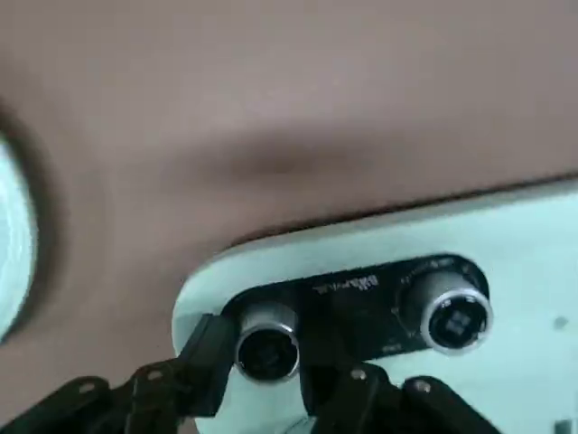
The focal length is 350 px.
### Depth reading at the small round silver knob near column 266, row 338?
~0.143 m

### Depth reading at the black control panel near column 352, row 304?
~0.159 m

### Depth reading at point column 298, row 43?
~0.194 m

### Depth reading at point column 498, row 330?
~0.167 m

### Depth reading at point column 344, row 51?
~0.196 m

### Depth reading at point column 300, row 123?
~0.204 m

